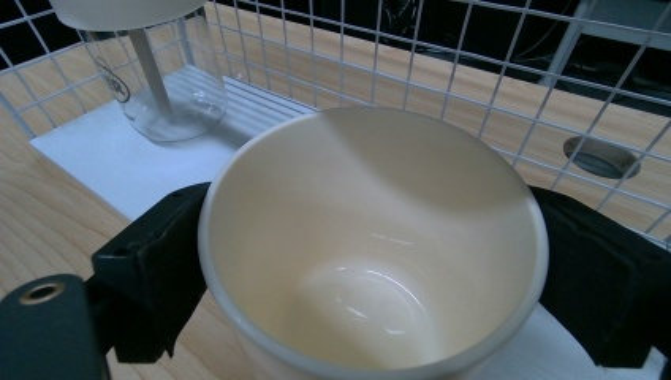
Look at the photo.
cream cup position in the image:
372,244
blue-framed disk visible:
false
